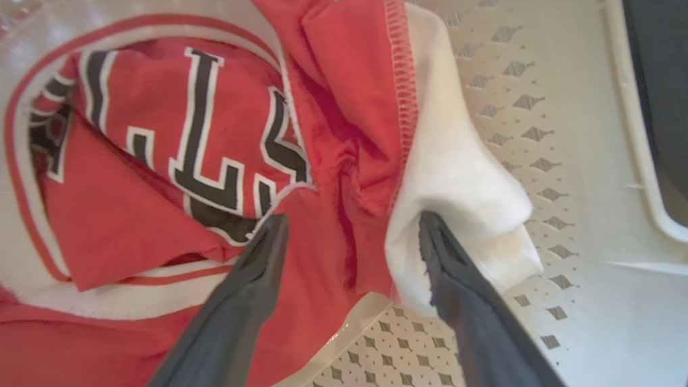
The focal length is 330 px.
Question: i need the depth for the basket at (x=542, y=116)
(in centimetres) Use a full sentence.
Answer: The distance from the camera to the basket at (x=542, y=116) is 12cm.

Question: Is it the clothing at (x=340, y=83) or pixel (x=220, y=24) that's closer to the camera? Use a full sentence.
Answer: When the clothing at (x=340, y=83) and pixel (x=220, y=24) are compared by distance to the camera, the closer is the clothing at (x=340, y=83).

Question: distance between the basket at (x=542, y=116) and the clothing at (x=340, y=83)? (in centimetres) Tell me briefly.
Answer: Straight-line distance, the basket at (x=542, y=116) to the clothing at (x=340, y=83): 8cm.

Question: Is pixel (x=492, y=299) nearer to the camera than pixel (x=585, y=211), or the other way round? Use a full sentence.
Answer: Between pixel (x=585, y=211) and pixel (x=492, y=299), the lens is nearest to pixel (x=492, y=299).

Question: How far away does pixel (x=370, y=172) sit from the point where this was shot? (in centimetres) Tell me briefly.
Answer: Along the camera's viewing axis, pixel (x=370, y=172) is 12cm out.

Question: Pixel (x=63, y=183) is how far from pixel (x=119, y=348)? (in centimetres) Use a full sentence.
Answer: The vector from pixel (x=119, y=348) to pixel (x=63, y=183) has a length of 8cm.

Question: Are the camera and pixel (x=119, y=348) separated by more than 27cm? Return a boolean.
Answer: false

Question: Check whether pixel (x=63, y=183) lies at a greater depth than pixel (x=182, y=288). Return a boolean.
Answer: false

